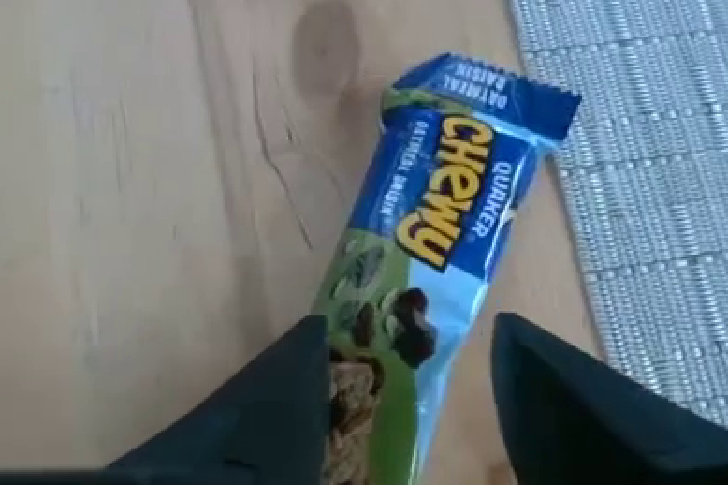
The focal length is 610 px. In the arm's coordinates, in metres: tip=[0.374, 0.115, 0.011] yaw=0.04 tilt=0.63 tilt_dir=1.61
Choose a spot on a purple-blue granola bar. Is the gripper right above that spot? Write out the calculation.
Purple-blue granola bar: at (427, 242)
Spot straight below the gripper: (412, 338)
Gap right in the image ≈ 0.003 m
Gap up in the image ≈ 0.016 m
Image right, in the arm's axes = (cos(yaw), sin(yaw)) = (cos(0.04), sin(0.04)) = (0.999, 0.040)
Image up, in the arm's axes = (-sin(yaw), cos(yaw)) = (-0.040, 0.999)
Move = gap right · image right + gap up · image up = 0.003 · (0.999, 0.040) + 0.016 · (-0.040, 0.999) = (0.002, 0.016) m
Target = tip + move = (0.374, 0.115) + (0.002, 0.016) = (0.376, 0.131) m
Length of the move = √(0.002² + 0.016²) = 0.016 m
Lined up (within 0.02 m)? 0.016 < 0.02, so yes
